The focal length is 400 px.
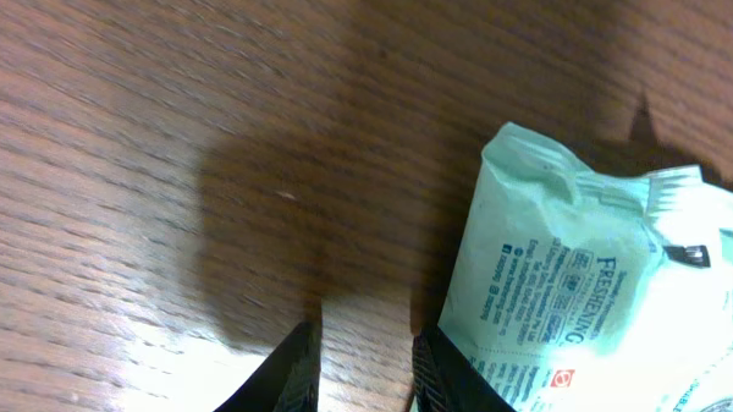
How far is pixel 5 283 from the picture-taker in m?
0.081

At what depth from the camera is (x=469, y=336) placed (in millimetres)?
88

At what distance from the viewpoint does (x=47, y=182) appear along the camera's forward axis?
0.253 ft

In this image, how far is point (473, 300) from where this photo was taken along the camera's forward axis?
86mm

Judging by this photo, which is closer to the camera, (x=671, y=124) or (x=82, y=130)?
(x=82, y=130)

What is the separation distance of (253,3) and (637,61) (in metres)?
0.085

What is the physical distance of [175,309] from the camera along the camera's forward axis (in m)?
0.088

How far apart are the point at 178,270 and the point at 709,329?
0.412ft

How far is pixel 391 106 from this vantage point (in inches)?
3.31

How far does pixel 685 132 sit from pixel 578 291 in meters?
0.050

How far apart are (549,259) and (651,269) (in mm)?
27

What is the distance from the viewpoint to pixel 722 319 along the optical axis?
0.096 metres

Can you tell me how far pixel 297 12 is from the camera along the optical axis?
7.6cm

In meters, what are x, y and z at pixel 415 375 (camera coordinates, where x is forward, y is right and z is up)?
(0.092, 0.011, -0.039)

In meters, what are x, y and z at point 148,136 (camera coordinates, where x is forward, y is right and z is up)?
(0.078, -0.043, 0.014)

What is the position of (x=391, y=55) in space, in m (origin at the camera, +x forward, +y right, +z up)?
(0.081, 0.005, 0.031)

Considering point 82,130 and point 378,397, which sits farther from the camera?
point 378,397

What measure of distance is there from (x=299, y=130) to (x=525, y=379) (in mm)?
76

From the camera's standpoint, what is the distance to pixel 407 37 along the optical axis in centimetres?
8.1

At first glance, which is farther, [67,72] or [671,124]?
[671,124]

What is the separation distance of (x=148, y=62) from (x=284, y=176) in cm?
3.3
